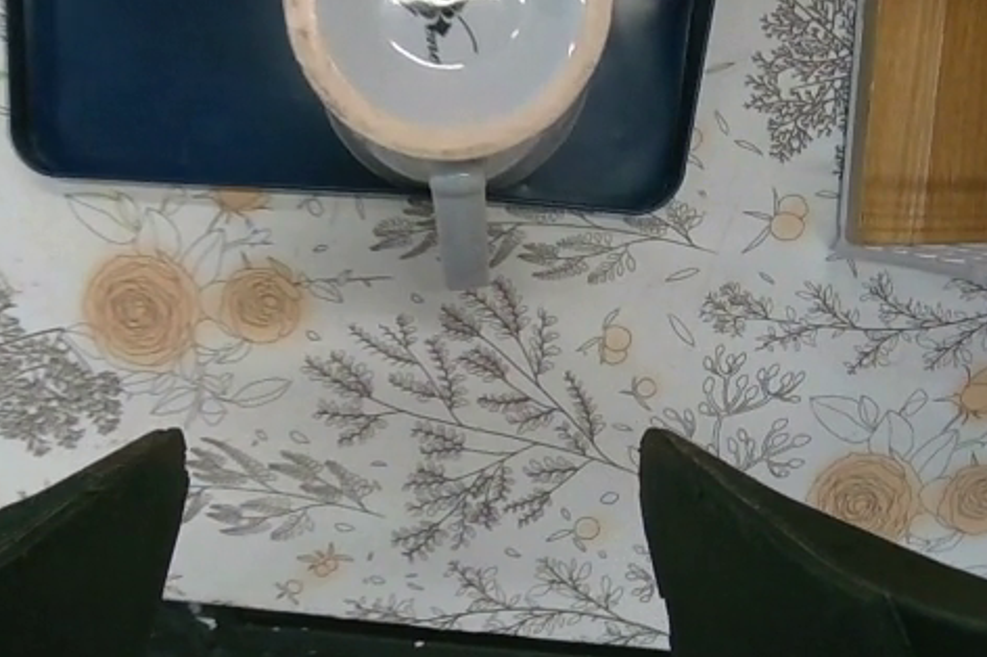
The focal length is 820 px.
### To push the dark blue tray seen at (151,61) off the farther of the photo's left and right edges, which side of it do I poke, right or left?
left

### If the camera pans left, does the dark blue tray seen at (151,61) leave the frame earlier or later than whatever is at the centre right now?
later

